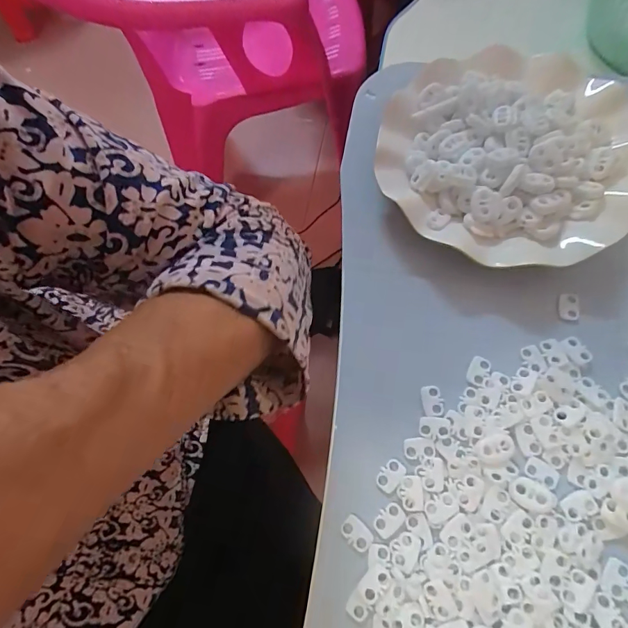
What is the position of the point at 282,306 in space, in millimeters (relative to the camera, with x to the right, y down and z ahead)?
(-13, -3, 172)

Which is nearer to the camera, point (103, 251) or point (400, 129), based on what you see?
point (103, 251)

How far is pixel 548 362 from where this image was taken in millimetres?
254

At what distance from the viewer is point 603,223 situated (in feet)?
0.882

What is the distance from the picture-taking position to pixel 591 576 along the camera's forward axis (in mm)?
214

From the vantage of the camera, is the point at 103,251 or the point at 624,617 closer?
the point at 103,251

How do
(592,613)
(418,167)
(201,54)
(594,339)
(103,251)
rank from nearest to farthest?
(103,251) < (592,613) < (594,339) < (418,167) < (201,54)

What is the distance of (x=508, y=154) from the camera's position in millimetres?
275

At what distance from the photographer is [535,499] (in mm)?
226

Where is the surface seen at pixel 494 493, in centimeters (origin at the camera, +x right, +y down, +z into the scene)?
(10.1, 10.0, 23.1)

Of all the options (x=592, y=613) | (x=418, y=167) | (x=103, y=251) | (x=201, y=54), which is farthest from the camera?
(x=201, y=54)

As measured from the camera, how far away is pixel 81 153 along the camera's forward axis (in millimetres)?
175

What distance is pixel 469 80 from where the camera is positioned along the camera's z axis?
0.309 meters

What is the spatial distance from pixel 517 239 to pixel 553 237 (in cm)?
2.1

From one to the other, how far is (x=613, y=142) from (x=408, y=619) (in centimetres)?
32.9

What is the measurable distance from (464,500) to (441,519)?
1.6cm

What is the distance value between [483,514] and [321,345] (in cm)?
85.2

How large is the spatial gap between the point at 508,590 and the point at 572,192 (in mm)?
245

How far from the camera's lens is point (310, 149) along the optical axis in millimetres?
1393

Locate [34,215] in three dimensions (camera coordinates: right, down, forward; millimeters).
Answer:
(-112, -40, 165)

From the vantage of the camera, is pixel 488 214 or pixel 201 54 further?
pixel 201 54

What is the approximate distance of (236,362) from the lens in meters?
0.148

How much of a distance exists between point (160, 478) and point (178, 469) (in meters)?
0.016
